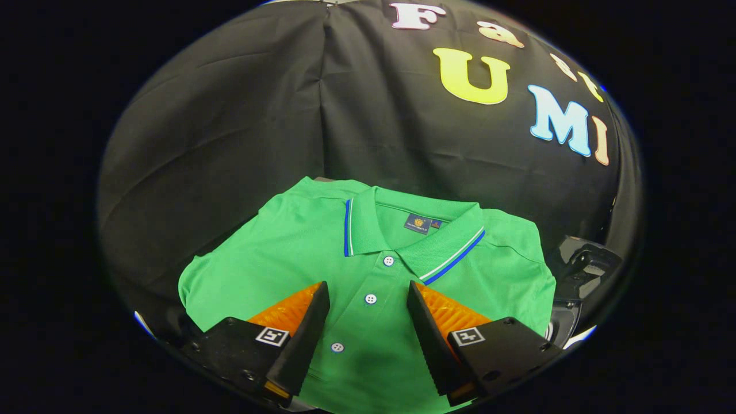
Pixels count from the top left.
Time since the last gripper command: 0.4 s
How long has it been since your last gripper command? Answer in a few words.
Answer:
0.4 seconds
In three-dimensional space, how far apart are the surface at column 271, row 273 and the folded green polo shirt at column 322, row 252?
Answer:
0.055 metres.
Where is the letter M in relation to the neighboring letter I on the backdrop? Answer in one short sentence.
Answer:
The M is just to the left of the I.
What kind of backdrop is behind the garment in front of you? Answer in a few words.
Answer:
A black, creased cloth
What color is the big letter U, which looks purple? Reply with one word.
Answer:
Yellow
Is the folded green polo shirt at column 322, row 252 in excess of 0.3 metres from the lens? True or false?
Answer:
False.
